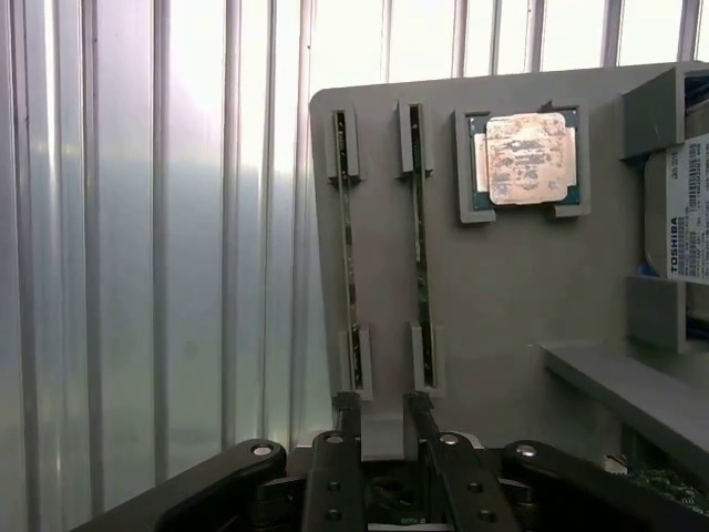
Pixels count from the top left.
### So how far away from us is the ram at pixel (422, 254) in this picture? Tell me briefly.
Seen from the camera, the ram at pixel (422, 254) lies at a depth of 0.213m.

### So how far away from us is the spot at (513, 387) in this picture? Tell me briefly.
Seen from the camera, the spot at (513, 387) lies at a depth of 0.235m.

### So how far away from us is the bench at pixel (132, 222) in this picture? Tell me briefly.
Seen from the camera, the bench at pixel (132, 222) lies at a depth of 0.242m.

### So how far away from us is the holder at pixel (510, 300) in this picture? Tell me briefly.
Seen from the camera, the holder at pixel (510, 300) lies at a depth of 0.231m.

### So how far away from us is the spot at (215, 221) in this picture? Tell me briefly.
Seen from the camera, the spot at (215, 221) lies at a depth of 0.241m.

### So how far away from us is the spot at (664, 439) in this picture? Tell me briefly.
Seen from the camera, the spot at (664, 439) lies at a depth of 0.140m.

